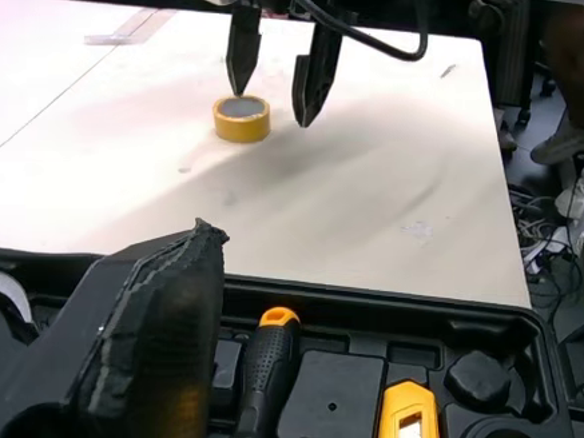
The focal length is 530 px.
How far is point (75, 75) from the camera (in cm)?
50.3
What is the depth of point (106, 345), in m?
0.058
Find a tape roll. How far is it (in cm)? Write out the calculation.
Location: (242, 118)
Edges: (214, 119), (269, 119)
Span in pixels = 269 - 214 = 55 px
Actual span ≈ 4.5 cm
Depth = focal length × actual span / span in pixels = 530 × 4.5 / 55 = 43.4 cm
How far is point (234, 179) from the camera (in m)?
0.401
